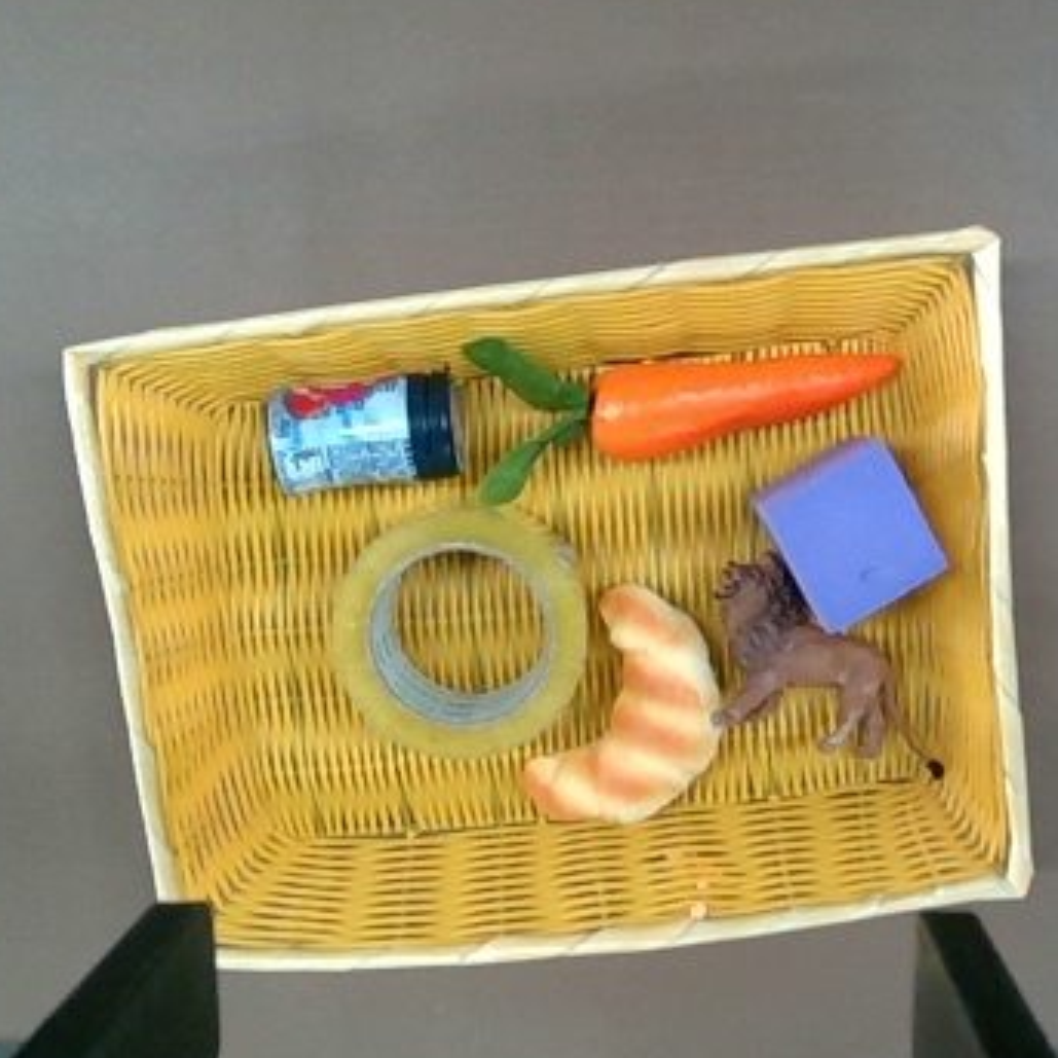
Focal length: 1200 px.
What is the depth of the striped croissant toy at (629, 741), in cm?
56.2
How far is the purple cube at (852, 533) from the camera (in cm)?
51.5
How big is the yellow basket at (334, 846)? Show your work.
True size ≈ 38.2 cm
Edges: (121, 675), (1005, 562)
Apparent size = √((1005 − 121)² + (675 − 562)²) = 891 px
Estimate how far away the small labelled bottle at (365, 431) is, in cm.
51.4
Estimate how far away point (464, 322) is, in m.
0.51
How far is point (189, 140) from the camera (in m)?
0.55
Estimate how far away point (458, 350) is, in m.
0.53
